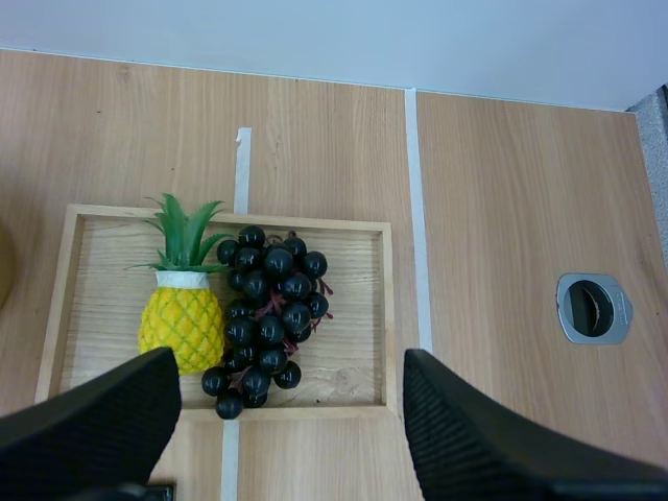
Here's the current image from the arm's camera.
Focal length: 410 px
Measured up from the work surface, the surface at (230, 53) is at 0.024 m.
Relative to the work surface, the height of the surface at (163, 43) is 0.028 m.
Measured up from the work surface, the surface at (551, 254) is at 0.000 m.
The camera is 0.352 m above the work surface.
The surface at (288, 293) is 0.062 m above the work surface.
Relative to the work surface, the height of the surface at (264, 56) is 0.024 m.
